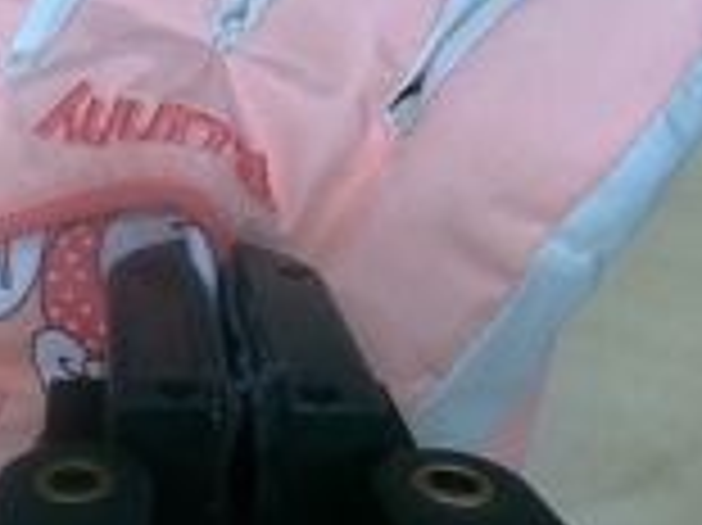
Which is nearest the camera out of the pink glove at <328, 83> and the point at <287, 355>?
A: the point at <287, 355>
B: the pink glove at <328, 83>
Answer:
A: the point at <287, 355>
Tell me the distance from the viewpoint to the point at <210, 445>.
A: 0.134 m
B: 0.230 m
C: 0.078 m
D: 0.395 m
Answer:
C: 0.078 m
quick q: the point at <224, 251> under 0.2 m from the cam?
A: No
B: Yes
Answer:
B: Yes
The point at <591, 454> is how far from the camera?
A: 0.518 m
B: 0.338 m
C: 0.221 m
Answer:
C: 0.221 m
What's the depth of the point at <346, 522> in this frame?
A: 0.079 m
B: 0.047 m
Answer:
A: 0.079 m
